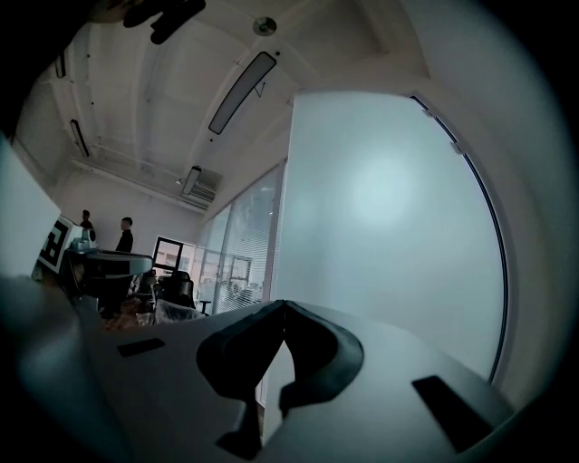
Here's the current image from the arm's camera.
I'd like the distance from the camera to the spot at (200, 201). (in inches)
141.7 inches.

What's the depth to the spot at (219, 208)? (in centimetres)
271.9 centimetres.

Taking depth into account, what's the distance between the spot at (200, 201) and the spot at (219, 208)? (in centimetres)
149.9 centimetres.

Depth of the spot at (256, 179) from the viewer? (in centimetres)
176.9 centimetres.

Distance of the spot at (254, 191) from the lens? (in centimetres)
171.5 centimetres.

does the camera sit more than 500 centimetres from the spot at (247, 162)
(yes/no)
No.

